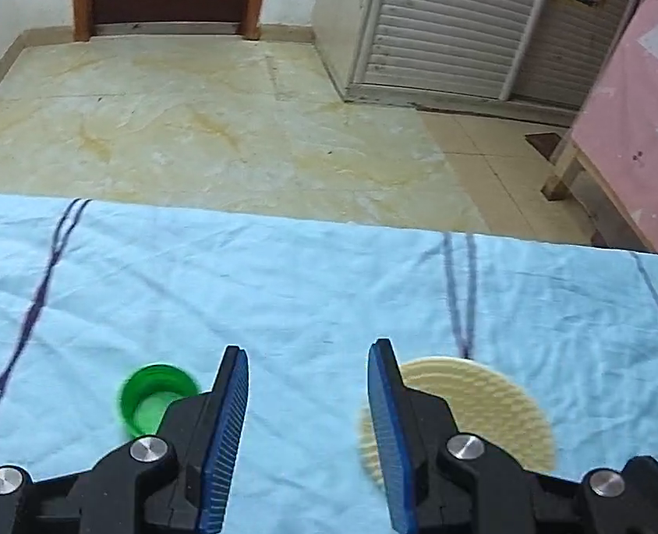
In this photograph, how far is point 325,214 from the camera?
1.402 m

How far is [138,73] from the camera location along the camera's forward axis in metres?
1.754

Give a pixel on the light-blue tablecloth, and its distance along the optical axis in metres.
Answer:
[302,272], 0.235 metres

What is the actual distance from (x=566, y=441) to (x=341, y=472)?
0.112 metres

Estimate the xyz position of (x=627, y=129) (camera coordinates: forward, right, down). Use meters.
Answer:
(1.284, 0.971, -0.428)

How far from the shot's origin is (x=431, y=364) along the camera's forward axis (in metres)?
0.170

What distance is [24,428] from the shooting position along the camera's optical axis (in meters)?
0.153

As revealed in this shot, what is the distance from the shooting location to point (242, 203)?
1.361 meters

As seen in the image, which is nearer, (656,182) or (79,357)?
(79,357)

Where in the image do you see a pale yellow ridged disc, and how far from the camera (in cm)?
(466, 412), 16.5 cm

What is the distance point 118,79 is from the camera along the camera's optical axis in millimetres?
1698

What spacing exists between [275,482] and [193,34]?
2340mm

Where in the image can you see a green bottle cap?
(156,397)

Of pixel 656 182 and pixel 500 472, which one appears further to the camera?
pixel 656 182

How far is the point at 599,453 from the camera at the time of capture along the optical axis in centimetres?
19.8

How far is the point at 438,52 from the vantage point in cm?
176.6

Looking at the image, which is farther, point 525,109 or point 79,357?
point 525,109

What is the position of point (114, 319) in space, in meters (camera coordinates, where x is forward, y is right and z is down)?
(0.195, -0.094, 0.024)

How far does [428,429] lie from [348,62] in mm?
1898

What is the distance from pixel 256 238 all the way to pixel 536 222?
5.149 ft
